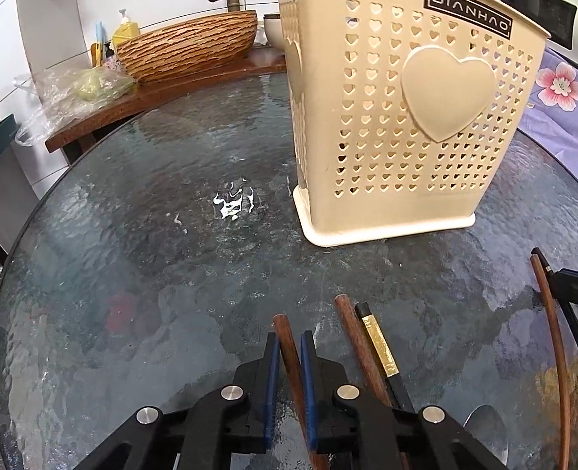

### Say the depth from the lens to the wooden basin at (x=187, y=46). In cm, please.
Around 48.2 centimeters

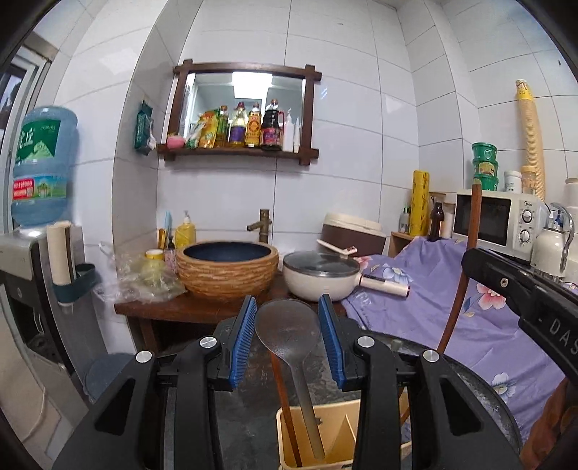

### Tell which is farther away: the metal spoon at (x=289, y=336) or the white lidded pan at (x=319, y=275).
The white lidded pan

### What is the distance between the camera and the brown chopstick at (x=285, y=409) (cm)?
Around 16.0 centimeters

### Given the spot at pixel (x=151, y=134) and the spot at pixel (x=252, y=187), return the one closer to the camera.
The spot at pixel (x=151, y=134)

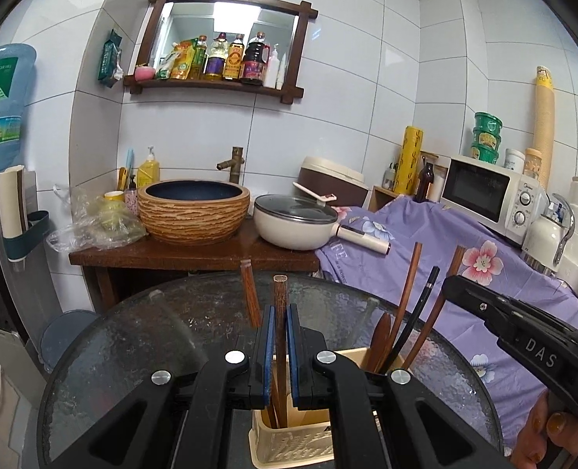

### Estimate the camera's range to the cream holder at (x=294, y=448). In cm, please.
Around 14.3 centimeters

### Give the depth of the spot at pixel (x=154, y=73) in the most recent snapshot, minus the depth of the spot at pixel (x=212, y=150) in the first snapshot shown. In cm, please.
40.7 centimeters

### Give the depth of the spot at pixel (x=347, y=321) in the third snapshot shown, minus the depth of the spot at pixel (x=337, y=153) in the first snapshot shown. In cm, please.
35.6 centimeters

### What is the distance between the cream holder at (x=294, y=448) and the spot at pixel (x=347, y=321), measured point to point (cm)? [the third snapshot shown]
Around 35.7 centimeters

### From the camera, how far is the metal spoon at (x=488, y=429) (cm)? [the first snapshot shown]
Around 8.4 centimeters

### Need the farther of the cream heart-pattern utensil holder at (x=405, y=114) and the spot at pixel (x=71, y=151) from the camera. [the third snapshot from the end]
The spot at pixel (x=71, y=151)

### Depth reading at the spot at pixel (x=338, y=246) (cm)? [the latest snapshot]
Around 78.0 centimeters

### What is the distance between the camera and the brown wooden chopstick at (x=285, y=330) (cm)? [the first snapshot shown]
Around 13.1 centimeters

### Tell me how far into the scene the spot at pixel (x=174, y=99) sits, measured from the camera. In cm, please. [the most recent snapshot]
Around 81.2 centimeters

